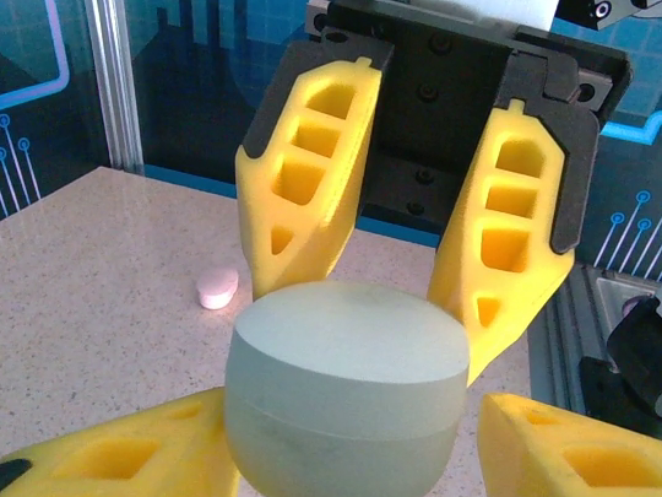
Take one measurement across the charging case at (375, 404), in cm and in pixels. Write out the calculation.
Real size: about 3.6 cm
Endpoints: (226, 391), (462, 412)
Size in pixels = sqrt((462 - 226)^2 + (412 - 391)^2) = 237 px
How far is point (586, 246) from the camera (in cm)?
69.8
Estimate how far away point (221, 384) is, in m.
0.461
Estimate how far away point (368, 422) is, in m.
0.064
